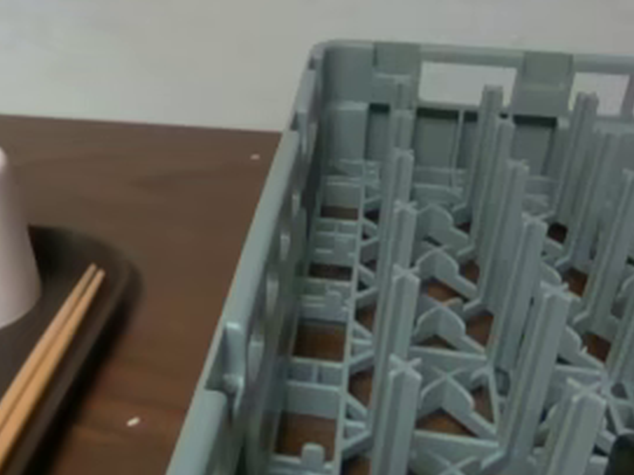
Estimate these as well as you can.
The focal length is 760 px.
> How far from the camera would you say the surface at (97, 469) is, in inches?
12.1 inches
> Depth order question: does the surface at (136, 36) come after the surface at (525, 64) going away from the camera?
yes
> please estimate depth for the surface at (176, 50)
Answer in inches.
23.3 inches
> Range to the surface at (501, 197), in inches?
16.0 inches
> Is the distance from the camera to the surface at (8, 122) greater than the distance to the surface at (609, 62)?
yes
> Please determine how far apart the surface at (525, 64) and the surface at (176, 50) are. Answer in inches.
10.4 inches
